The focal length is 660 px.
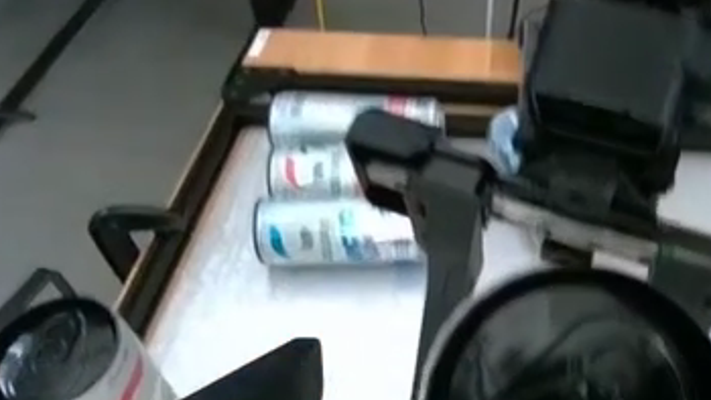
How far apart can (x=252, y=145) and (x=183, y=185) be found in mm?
81

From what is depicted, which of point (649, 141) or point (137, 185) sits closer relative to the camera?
point (649, 141)

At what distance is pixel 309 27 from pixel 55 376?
2.223 metres

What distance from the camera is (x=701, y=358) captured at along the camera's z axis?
10.6cm

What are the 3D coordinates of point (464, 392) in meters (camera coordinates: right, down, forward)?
(0.020, 0.035, 0.116)

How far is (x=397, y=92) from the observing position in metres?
0.701

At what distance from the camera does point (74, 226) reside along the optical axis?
181.2 centimetres

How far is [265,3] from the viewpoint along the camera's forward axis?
2351 millimetres

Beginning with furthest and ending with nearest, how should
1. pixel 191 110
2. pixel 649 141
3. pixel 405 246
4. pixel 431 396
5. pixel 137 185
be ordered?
pixel 191 110 > pixel 137 185 > pixel 405 246 > pixel 649 141 > pixel 431 396

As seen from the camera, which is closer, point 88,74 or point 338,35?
point 338,35

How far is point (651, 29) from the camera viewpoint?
0.599 ft

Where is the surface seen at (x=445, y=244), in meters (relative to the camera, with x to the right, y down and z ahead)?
(0.032, 0.016, 0.232)

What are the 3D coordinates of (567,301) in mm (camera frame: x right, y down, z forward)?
(39, 18, 115)

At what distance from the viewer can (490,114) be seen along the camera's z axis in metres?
0.657

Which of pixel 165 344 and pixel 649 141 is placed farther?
pixel 165 344

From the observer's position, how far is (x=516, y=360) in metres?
0.115

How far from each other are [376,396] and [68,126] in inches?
74.48

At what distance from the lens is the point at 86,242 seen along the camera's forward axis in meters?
1.768

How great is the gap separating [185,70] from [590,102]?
220.3 centimetres

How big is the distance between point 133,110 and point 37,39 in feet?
2.019

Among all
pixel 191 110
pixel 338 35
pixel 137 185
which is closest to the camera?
pixel 338 35

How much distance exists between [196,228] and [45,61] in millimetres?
2038

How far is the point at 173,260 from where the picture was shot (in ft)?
1.900
